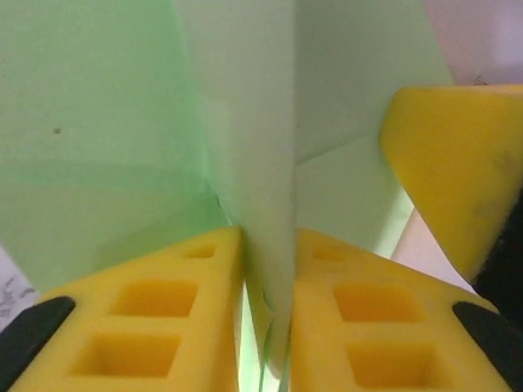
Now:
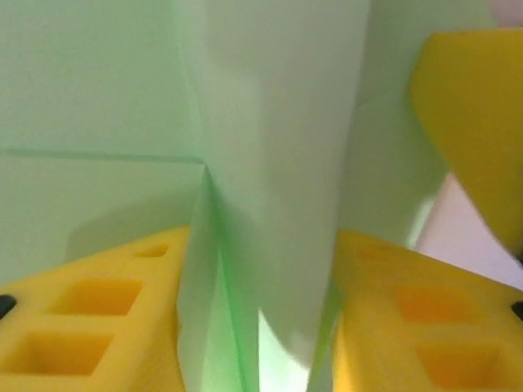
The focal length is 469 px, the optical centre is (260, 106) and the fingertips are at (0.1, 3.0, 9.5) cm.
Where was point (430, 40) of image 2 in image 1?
[399, 92]
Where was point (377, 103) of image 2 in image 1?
[354, 146]
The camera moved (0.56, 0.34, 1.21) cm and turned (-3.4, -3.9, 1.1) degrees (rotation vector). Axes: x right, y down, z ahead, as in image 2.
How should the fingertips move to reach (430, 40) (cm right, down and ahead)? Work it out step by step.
In image 1: (399, 92)
Lens distortion: small, but there's too little parallax to triangulate reliably
Depth by eye ≈ 9.3 cm
Right of the camera = (x - centre x) × depth / focal length = (430 - 260) × 9.3 / 469 = 3.4 cm
Down from the camera = (y - centre y) × depth / focal length = (40 - 106) × 9.3 / 469 = -1.3 cm
Offset = (right, down, depth) - fingertips = (3.4, -1.3, 9.3) - (0.1, 3.0, 9.5) = (3.3, -4.3, -0.2) cm
Between the fingers? no
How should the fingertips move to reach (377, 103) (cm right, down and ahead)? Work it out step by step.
In image 1: (354, 146)
Lens distortion: small, but there's too little parallax to triangulate reliably
Depth by eye ≈ 10.1 cm
Right of the camera = (x - centre x) × depth / focal length = (377 - 260) × 10.1 / 469 = 2.5 cm
Down from the camera = (y - centre y) × depth / focal length = (103 - 106) × 10.1 / 469 = -0.1 cm
Offset = (right, down, depth) - fingertips = (2.5, -0.1, 10.1) - (0.1, 3.0, 9.5) = (2.4, -3.1, 0.6) cm
Between the fingers? no
